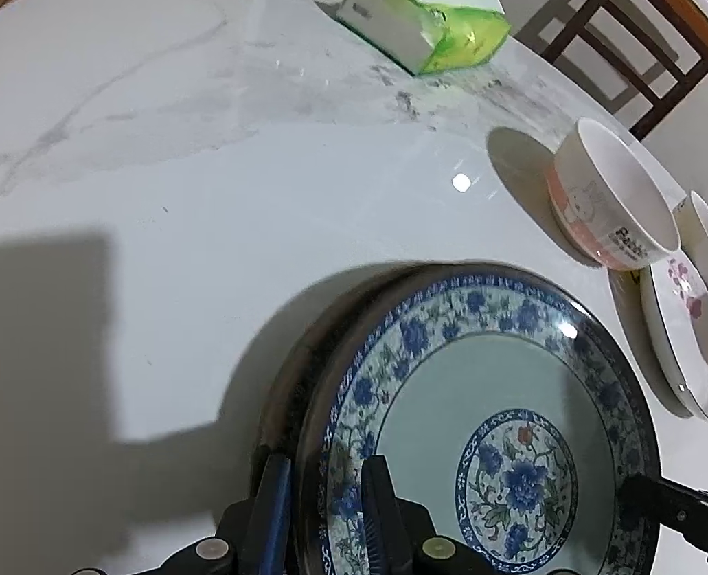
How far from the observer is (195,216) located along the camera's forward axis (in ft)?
0.575

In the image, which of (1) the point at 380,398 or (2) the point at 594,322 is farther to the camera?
(2) the point at 594,322

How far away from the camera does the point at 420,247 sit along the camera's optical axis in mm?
213

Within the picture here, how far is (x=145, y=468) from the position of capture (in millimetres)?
122

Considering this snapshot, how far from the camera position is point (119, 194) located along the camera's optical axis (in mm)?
167

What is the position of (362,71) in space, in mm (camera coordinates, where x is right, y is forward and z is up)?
(8, 280, 159)

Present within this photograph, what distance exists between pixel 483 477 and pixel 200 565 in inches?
4.78

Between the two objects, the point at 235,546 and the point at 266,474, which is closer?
the point at 235,546

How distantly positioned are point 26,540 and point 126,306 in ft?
0.317

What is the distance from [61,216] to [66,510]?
0.400 feet

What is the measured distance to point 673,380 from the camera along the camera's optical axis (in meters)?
0.236

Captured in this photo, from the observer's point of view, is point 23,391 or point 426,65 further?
point 426,65

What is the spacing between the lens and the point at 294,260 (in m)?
0.182

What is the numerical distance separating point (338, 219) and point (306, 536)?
0.467ft

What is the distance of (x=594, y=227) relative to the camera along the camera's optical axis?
23.6 centimetres

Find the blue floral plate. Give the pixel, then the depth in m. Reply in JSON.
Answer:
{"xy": [498, 436], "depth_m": 0.161}

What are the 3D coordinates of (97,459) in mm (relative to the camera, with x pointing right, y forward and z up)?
(-88, 116, -56)

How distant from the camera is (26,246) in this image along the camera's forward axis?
0.140m
